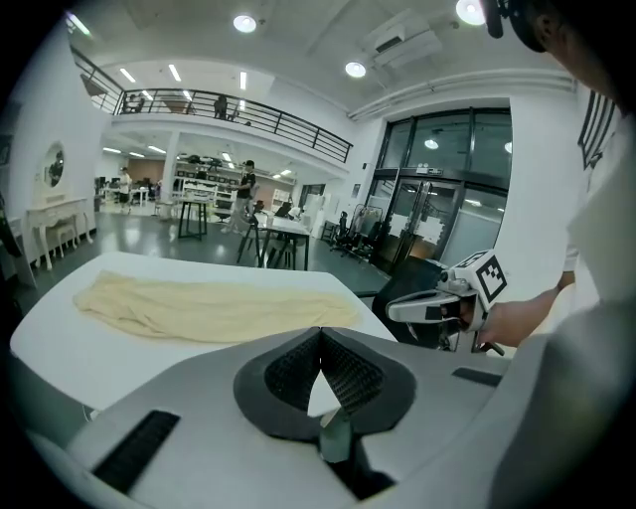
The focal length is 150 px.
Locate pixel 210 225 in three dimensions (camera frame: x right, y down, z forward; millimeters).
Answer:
(-3061, -778, 3618)

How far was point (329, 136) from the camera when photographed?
444.9 cm

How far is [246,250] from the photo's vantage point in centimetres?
278.4

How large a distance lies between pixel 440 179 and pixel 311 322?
3.956 meters

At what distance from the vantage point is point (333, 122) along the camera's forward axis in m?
4.336

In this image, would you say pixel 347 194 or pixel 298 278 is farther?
pixel 347 194

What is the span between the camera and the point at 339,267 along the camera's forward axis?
131.70 inches

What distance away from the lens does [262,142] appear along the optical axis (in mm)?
3611

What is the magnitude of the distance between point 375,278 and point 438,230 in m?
1.756

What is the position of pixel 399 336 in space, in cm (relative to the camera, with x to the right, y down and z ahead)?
(50.6, 53.1, 82.0)

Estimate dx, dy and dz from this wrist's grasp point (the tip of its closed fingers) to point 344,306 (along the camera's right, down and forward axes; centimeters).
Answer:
(8.2, 14.6, 42.7)

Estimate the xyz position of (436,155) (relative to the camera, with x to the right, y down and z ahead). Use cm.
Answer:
(285.6, -239.5, 275.4)

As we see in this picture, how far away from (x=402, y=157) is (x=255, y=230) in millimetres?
4226

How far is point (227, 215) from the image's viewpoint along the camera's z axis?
15.088 ft

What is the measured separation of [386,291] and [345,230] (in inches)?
130.17

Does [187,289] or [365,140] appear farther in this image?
[365,140]

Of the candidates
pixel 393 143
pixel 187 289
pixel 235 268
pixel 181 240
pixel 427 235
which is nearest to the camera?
pixel 187 289

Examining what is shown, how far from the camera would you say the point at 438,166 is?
107.95 inches

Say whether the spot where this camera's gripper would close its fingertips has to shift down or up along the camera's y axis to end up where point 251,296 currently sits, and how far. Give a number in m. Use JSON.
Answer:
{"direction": "down", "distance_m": 0.092}

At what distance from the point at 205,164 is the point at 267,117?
7.578ft

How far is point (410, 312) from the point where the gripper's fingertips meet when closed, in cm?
14.1

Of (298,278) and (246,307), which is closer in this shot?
(246,307)

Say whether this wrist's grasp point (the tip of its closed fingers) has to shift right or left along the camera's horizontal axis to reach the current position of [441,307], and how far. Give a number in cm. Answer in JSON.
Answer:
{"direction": "right", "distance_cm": 15.7}

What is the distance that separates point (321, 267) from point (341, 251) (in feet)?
5.894

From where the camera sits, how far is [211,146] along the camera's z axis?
384.5 cm

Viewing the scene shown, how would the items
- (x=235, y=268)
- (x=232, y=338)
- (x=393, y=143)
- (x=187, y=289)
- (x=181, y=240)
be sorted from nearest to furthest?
(x=232, y=338) → (x=187, y=289) → (x=235, y=268) → (x=181, y=240) → (x=393, y=143)

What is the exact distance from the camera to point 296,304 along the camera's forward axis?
49.2cm
